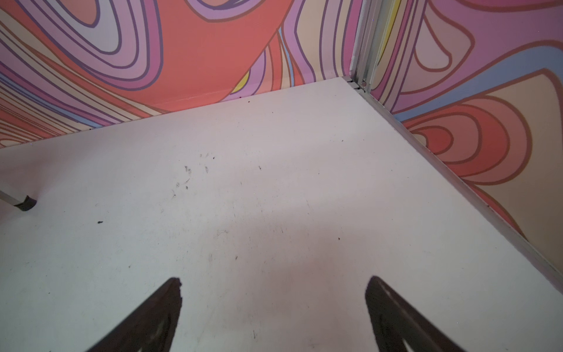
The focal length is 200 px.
I'd like the distance from the camera to the point at (381, 180). Tell me briefly.
Roughly 9.1 inches.
Checking: how far is the point at (333, 117) from my camera right now? Tell me briefly.
Approximately 12.5 inches.
what is distance of the point at (338, 247) to the camera
Tell me briefly.
Somewhere near 7.4 inches.
the point at (349, 99) vs the point at (120, 268), which is further away
Tell me briefly.
I think the point at (349, 99).
Quick one: depth of the point at (414, 193)? Tell me briefly.
Around 8.5 inches.
Report the depth value at the point at (424, 79). Tell me briefly.
11.7 inches, roughly.
